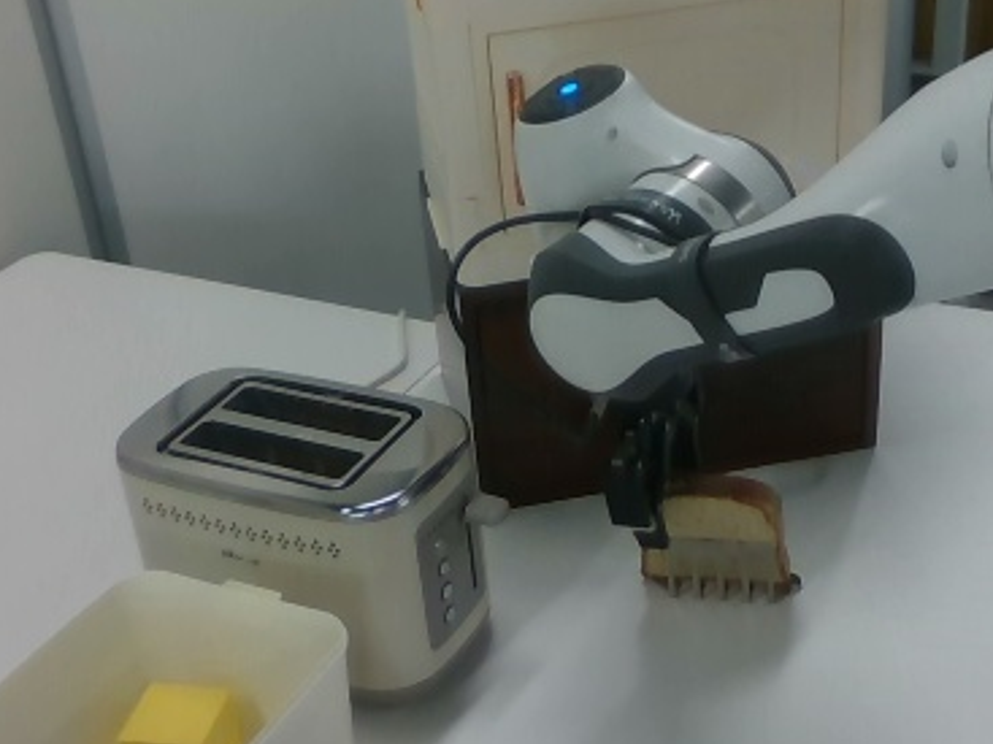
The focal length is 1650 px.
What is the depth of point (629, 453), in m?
1.103
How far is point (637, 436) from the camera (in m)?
1.114
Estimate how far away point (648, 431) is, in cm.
111.1
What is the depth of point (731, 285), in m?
0.819
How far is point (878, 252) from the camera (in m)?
0.763
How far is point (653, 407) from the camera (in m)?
1.094
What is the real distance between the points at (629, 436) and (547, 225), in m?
0.178
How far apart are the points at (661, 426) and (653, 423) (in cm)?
1.0
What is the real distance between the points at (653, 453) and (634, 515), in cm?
4.4
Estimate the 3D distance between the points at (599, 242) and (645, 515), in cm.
26.4
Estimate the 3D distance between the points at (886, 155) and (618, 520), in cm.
41.7
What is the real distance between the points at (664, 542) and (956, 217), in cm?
45.9
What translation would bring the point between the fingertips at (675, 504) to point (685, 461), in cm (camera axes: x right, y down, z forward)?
1.1, -3.1, 2.4
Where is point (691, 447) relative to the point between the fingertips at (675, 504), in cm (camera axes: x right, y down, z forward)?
1.3, -4.1, 1.2
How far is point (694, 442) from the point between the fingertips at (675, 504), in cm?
4.8
